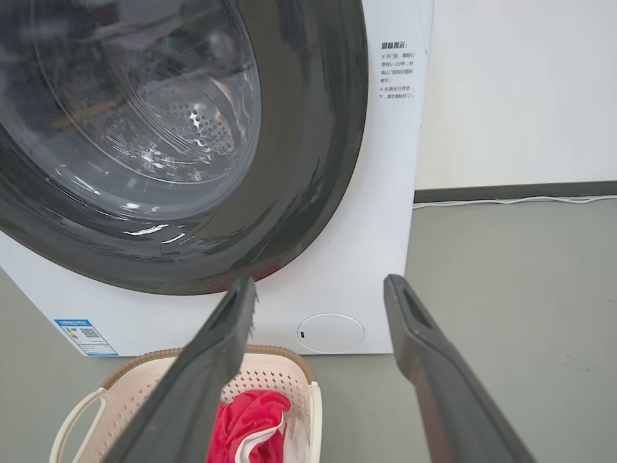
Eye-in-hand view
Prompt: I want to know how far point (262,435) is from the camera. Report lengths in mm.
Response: 377 millimeters.

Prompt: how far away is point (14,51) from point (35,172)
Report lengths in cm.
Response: 12.8 centimeters.

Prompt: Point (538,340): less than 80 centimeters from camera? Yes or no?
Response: Yes.

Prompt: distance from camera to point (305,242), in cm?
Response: 35.1 centimeters.

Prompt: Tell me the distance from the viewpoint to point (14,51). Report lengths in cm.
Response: 30.1 centimeters.

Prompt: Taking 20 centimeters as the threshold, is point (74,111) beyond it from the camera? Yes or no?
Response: Yes.

